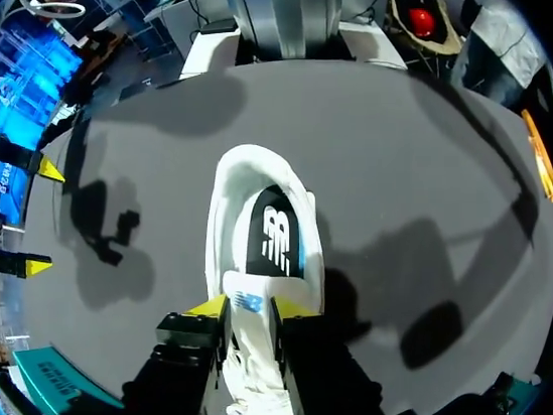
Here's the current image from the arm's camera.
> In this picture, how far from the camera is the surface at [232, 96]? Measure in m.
0.287 metres
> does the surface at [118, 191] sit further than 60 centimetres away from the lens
No
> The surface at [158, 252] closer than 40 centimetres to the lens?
Yes
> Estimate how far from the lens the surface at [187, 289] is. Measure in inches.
8.9 inches
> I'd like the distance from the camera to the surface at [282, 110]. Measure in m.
0.269 metres
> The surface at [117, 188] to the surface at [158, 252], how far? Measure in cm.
14.2 centimetres
